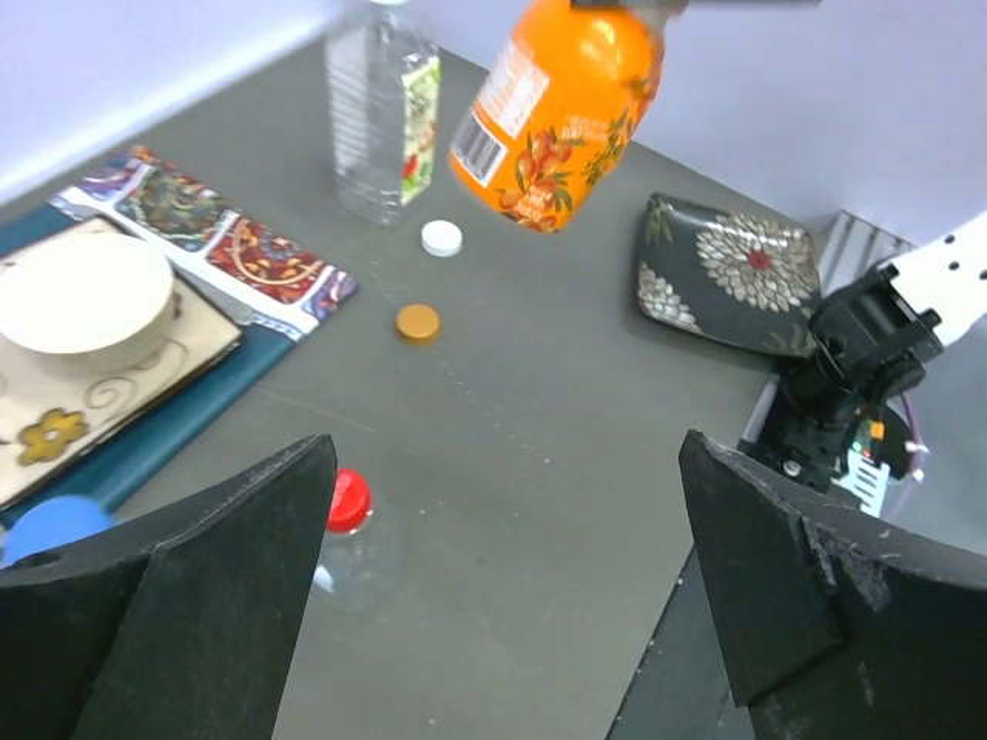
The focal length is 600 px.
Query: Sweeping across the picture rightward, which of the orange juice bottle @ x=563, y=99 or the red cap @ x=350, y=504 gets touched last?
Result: the orange juice bottle
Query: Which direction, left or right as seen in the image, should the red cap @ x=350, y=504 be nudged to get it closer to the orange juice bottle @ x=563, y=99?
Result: right
